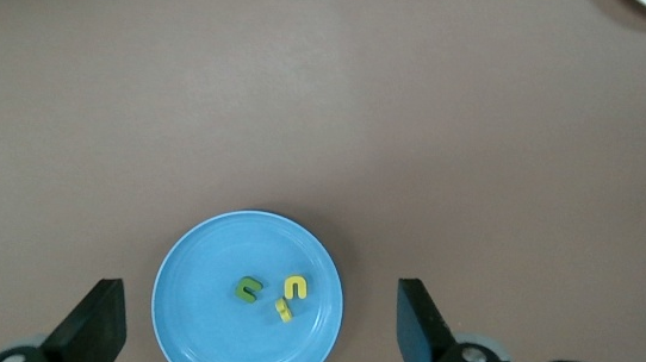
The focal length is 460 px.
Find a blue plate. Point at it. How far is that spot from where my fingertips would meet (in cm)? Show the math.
Where the fingertips would meet: at (263, 288), depth ≈ 16.4 cm
Blue plate: at (231, 345), depth ≈ 49.1 cm
Forward = object depth − fingertip depth = 49.1 − 16.4 = 32.7 cm
Right of the fingertips ≈ -5.4 cm
Down from the fingertips ≈ 18.6 cm
Straight-line distance = √(forward² + right² + down²) = √(32.7² + (-5.4)² + 18.6²) = 38.0 cm
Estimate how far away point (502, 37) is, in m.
0.523
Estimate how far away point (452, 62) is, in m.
0.519
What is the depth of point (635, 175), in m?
0.525
